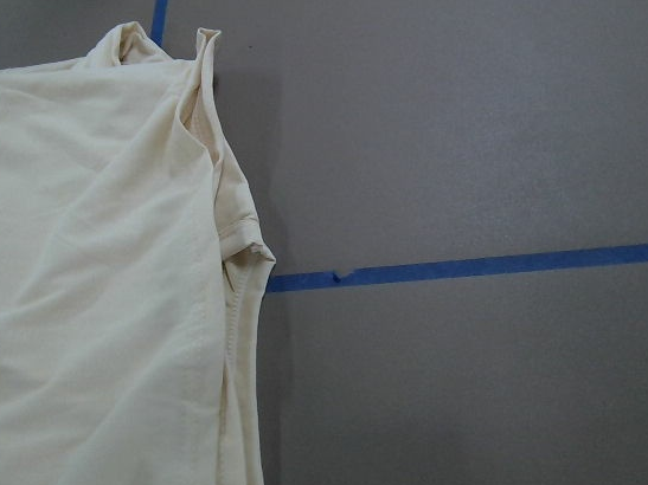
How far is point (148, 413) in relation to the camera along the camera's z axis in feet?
0.86

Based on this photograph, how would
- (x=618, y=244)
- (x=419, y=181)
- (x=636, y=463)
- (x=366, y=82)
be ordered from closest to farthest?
1. (x=636, y=463)
2. (x=618, y=244)
3. (x=419, y=181)
4. (x=366, y=82)

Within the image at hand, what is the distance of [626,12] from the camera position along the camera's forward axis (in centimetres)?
35.5

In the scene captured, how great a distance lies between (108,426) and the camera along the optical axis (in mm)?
261

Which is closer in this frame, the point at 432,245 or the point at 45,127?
the point at 432,245

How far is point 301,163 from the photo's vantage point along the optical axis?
34.3cm

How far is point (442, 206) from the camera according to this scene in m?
0.31

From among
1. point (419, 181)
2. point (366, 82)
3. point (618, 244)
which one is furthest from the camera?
point (366, 82)

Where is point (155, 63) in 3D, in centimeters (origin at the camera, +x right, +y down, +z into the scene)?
(-11.7, -12.5, 38.5)

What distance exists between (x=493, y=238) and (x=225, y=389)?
0.16 metres

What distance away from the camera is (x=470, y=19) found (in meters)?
0.37

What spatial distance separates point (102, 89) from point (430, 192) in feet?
0.77

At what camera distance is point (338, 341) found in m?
0.29

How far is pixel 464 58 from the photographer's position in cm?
35.9

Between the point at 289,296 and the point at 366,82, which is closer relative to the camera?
the point at 289,296

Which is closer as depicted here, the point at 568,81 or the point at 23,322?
the point at 23,322

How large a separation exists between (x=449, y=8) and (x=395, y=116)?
9.8 cm

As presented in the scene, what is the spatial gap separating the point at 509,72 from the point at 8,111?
0.34 m

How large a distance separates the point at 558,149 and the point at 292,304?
17.7 cm

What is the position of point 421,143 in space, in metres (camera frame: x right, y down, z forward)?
(0.059, -0.060, 0.335)

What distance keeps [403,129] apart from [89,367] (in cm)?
22.5

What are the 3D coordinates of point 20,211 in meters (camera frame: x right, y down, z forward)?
(-0.192, -0.020, 0.348)

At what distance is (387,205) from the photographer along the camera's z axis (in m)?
0.32
